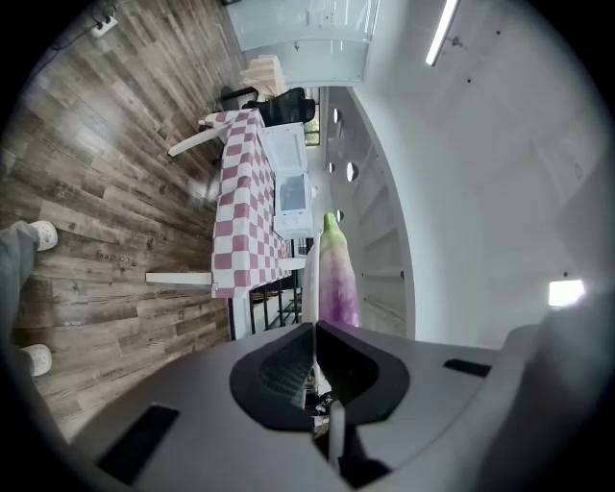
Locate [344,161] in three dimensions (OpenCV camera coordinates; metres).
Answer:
(1.520, -3.824, 5.631)

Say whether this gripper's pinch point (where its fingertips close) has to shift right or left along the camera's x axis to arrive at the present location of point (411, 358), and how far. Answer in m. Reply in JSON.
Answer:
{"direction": "right", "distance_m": 0.038}

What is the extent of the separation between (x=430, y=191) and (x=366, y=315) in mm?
5139

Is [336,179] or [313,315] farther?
[336,179]

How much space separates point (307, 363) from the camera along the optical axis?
0.095 m

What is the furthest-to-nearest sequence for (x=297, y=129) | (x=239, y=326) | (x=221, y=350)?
(x=239, y=326) → (x=297, y=129) → (x=221, y=350)

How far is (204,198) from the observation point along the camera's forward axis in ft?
3.907

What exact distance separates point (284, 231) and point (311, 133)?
6468 mm

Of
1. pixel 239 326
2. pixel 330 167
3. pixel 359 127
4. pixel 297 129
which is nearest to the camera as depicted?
pixel 297 129

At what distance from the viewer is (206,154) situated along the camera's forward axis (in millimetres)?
1143

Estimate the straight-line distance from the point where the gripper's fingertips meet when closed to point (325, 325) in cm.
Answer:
1.2

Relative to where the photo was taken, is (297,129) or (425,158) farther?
(425,158)

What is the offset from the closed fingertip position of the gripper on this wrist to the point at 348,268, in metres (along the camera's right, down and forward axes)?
(0.029, -0.036, 0.024)

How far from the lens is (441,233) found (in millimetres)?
1569

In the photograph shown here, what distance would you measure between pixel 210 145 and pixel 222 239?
1456mm

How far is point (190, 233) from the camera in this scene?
1027 mm

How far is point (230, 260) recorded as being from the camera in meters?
0.534

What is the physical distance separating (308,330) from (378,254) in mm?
5126

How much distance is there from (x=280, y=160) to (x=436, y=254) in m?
2.068

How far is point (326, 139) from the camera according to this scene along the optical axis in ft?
16.915

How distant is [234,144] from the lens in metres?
0.603

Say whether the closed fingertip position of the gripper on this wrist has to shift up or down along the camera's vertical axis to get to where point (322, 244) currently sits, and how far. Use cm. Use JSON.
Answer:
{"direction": "up", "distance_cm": 5.9}

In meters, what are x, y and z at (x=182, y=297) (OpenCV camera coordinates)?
(-0.982, 0.368, 0.876)

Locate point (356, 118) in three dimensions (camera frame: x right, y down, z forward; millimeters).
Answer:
(1661, -4693, 3991)

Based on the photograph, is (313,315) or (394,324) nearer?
(313,315)

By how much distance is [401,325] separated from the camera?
3240mm

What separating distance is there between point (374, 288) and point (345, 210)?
10.851 feet
